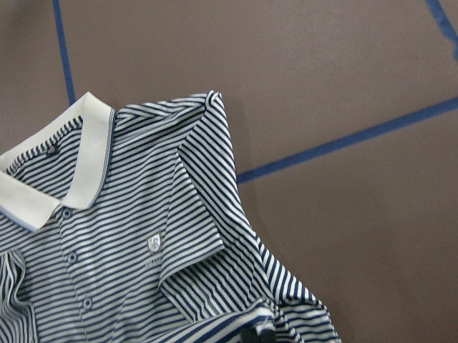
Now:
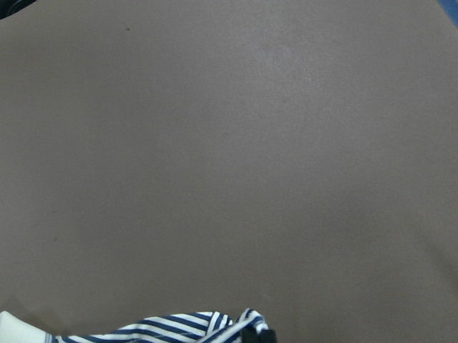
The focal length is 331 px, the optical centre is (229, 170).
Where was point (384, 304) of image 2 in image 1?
[313, 90]
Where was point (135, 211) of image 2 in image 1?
[170, 41]
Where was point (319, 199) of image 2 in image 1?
[284, 33]
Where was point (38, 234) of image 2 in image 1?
[109, 56]
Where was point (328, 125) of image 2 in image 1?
out of view
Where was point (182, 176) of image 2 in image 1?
[201, 21]
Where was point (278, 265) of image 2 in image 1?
[253, 70]
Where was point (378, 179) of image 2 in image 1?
[322, 21]
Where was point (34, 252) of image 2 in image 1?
[106, 66]
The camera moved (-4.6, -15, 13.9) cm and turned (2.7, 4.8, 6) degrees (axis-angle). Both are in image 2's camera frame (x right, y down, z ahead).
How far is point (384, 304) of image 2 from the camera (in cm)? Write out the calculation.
Match in image 1: (313, 90)
Lens distortion: small
Without the rotation = (313, 90) rotated by (-2.7, -4.8, -6) degrees = (276, 101)
Disparity in y = 101 - 304 = -203 px
Pixels from centre = 101 - 170 = -69 px
Depth = (focal length * move down - pixels from centre * move ahead) / disparity = (331 * (-15) - (-69) * 13.9) / (-203) = (-4965 - (-959.1)) / (-203) = -4005.9 / (-203) = 19.7 cm
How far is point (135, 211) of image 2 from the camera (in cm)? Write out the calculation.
Match in image 1: (170, 41)
Lens distortion: small
Without the rotation = (170, 41) rotated by (-2.7, -4.8, -6) degrees = (130, 65)
Disparity in y = 65 - 211 = -146 px
Pixels from centre = 65 - 170 = -105 px
Depth = (focal length * move down - pixels from centre * move ahead) / disparity = (331 * (-15) - (-105) * 13.9) / (-146) = (-4965 - (-1459.5)) / (-146) = -3505.5 / (-146) = 24.0 cm
